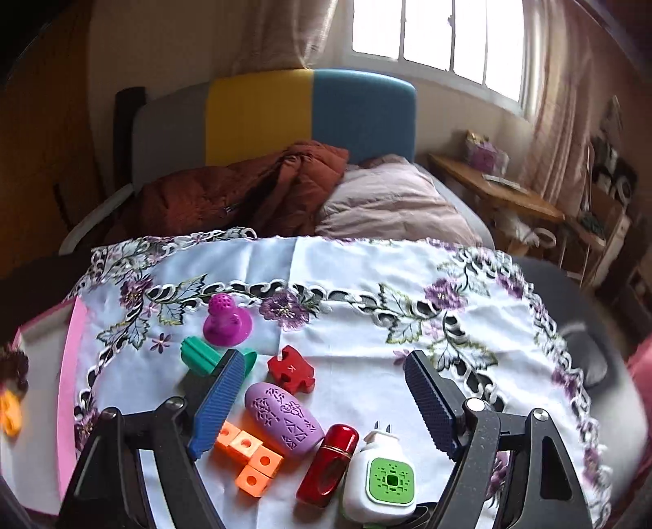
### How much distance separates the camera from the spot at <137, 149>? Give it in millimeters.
690

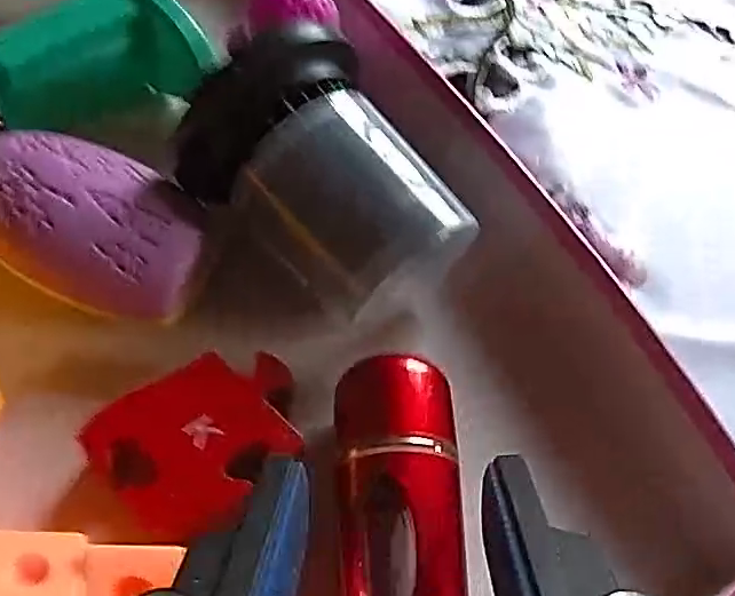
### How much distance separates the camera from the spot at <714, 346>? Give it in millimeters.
206

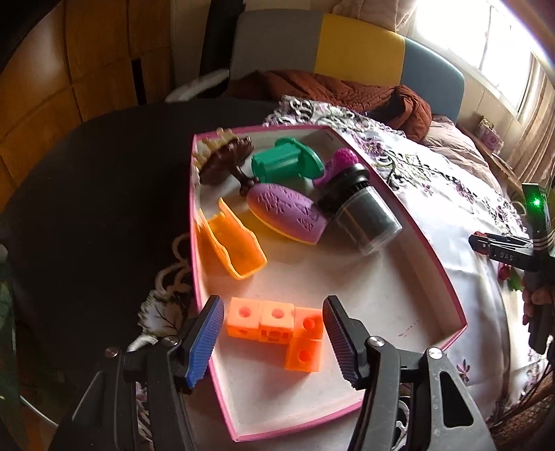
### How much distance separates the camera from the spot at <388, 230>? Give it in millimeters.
151

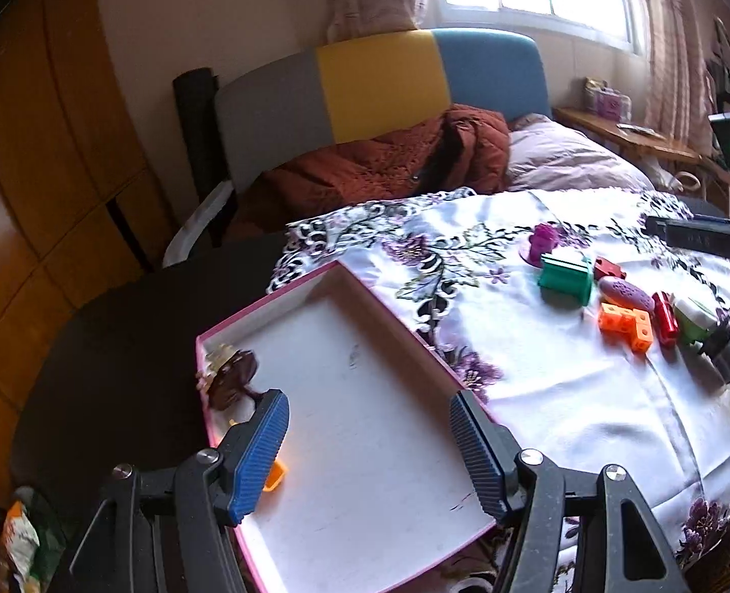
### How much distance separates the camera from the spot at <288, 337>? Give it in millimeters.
320

